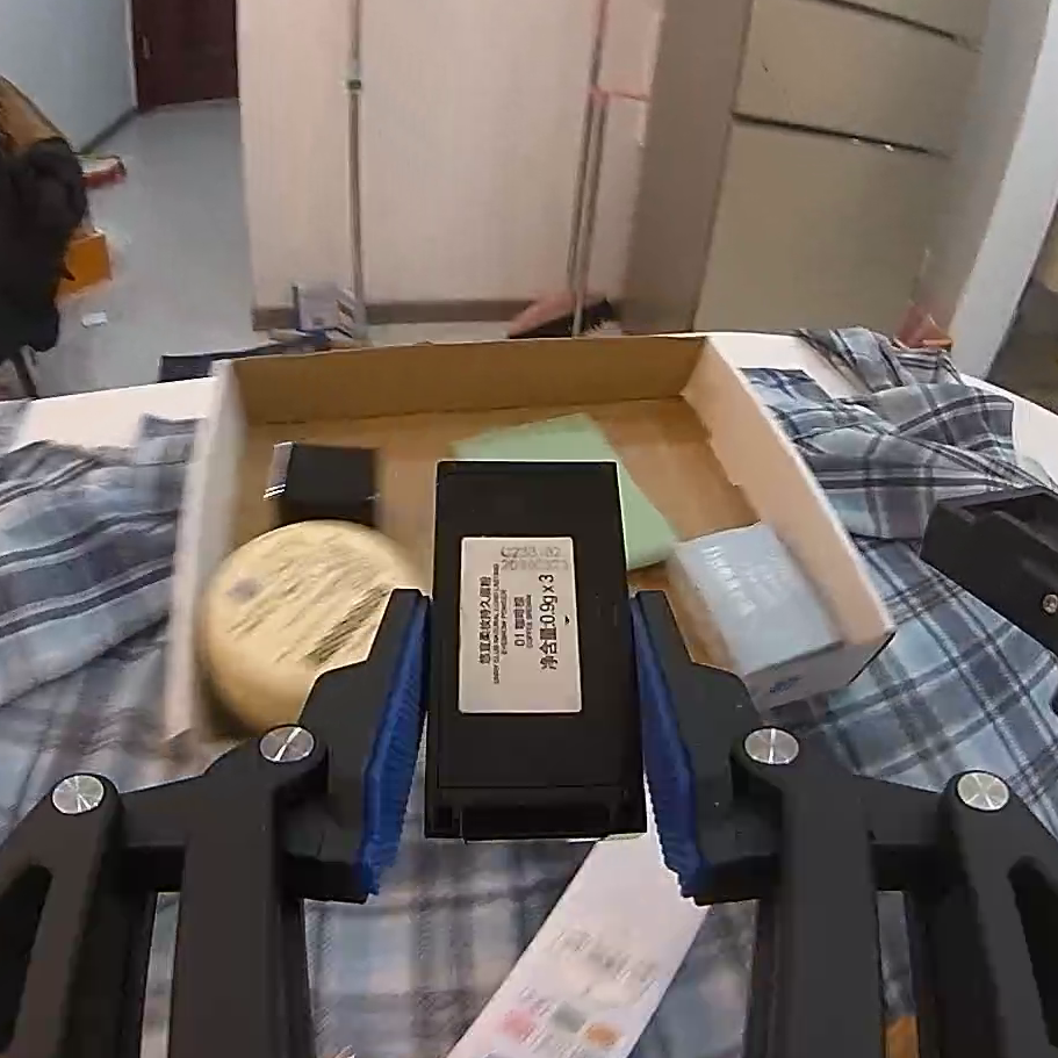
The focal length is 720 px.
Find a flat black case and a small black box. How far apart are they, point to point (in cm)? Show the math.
Flat black case: pixel (530, 653), depth ≈ 10.2 cm
Small black box: pixel (326, 484), depth ≈ 26.2 cm
Difference across the image ≈ 7.7 cm
Depth difference = 26.2 - 10.2 = 16.0 cm
Straight-line distance = √(difference across the image² + depth difference²) = √(7.7² + 16.0²) = 17.8 cm
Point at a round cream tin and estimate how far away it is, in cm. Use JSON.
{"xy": [303, 630], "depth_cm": 19.3}
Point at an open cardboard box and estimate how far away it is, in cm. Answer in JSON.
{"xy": [460, 368], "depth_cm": 32.9}
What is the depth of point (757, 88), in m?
1.082
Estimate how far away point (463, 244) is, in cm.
167.8
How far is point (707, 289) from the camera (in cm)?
132.8
